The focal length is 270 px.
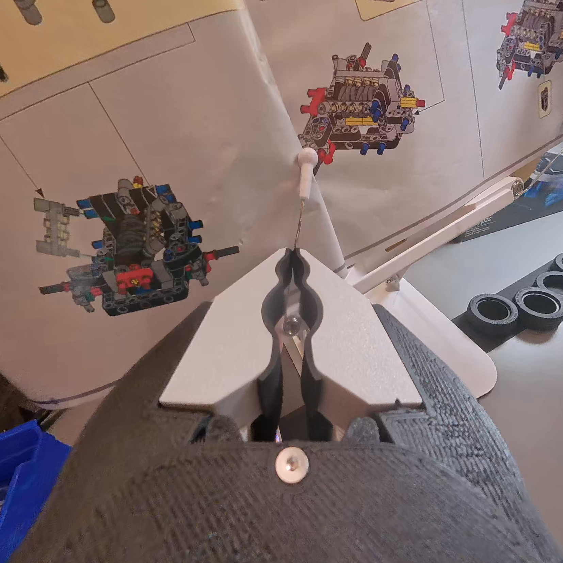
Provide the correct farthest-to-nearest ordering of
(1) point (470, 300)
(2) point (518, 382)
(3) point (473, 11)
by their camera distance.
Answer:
(1) point (470, 300) > (2) point (518, 382) > (3) point (473, 11)

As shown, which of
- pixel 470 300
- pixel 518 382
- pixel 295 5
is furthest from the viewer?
pixel 470 300

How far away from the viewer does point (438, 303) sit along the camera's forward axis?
0.324 metres

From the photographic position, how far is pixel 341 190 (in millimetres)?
153

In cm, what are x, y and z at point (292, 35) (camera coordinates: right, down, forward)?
(0.6, -11.8, 13.0)

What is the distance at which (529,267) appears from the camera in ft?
1.057

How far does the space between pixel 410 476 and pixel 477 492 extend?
0.50 inches

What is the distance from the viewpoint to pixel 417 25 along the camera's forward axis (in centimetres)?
14.1

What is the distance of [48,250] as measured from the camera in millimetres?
126

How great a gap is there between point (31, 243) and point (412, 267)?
1.258 feet

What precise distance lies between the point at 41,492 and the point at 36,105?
27.1cm

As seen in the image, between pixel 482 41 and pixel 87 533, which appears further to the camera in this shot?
pixel 482 41

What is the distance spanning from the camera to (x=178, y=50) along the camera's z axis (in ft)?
0.360

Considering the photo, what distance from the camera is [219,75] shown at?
0.380ft

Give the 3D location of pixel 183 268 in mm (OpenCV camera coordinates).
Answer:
(-48, -6, 138)

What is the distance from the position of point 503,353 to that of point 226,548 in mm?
323

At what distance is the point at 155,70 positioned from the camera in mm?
110

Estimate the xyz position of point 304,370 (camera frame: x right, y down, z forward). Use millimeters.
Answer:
(7, 27, 84)

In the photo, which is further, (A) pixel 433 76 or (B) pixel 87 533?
(A) pixel 433 76

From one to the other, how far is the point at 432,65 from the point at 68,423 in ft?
1.641

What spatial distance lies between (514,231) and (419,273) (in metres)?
0.151

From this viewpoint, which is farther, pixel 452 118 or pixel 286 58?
pixel 452 118

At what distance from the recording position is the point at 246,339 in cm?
8.2
